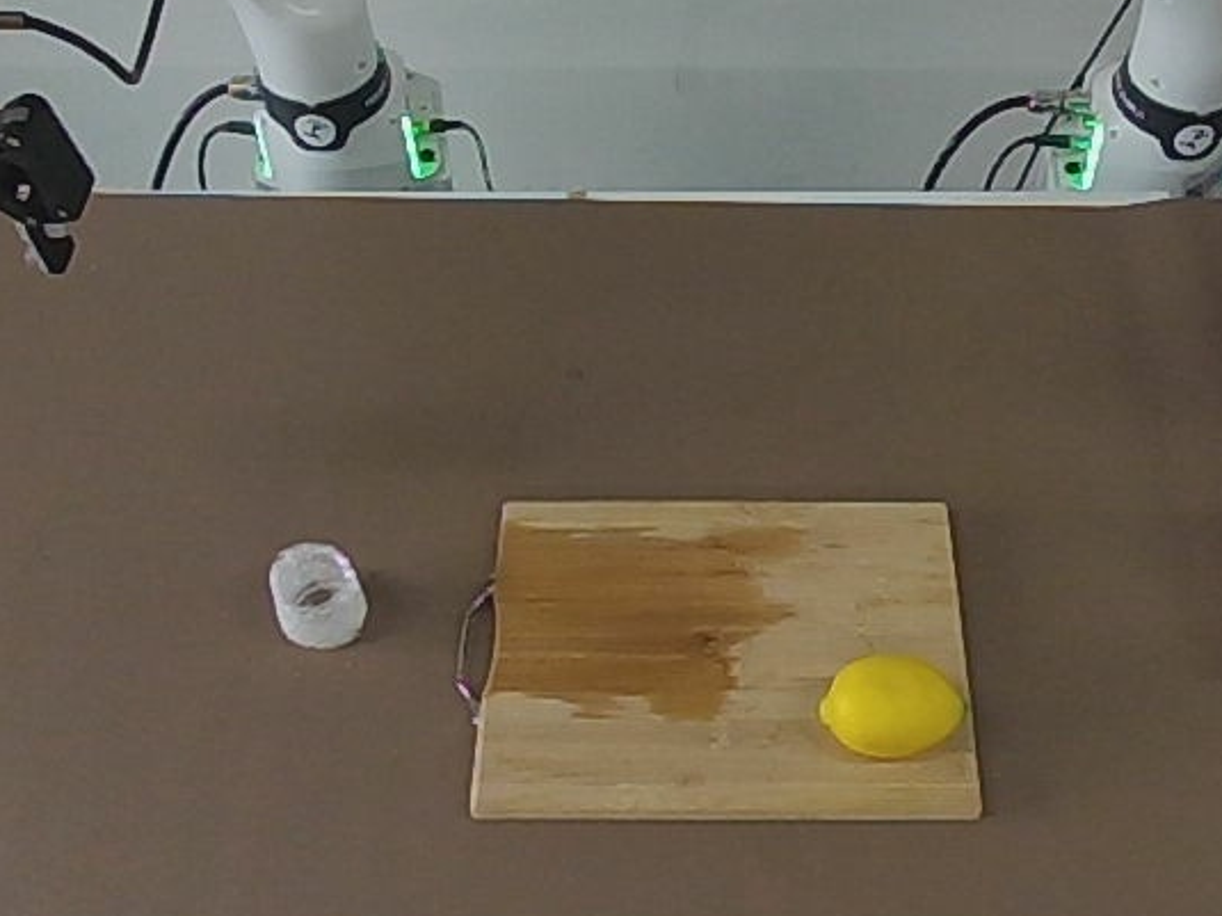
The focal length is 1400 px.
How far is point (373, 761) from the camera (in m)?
0.931
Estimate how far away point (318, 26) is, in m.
1.219
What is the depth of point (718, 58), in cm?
190.7
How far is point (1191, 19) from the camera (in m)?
1.208
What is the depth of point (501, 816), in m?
0.903
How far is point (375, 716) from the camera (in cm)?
94.9
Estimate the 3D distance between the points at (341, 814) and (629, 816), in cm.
18.6
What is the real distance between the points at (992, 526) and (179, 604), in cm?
59.3
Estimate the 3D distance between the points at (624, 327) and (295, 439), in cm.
27.7
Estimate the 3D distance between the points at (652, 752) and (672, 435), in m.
0.274
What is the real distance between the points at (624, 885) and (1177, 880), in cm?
35.0
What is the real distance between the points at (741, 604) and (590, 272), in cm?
36.1
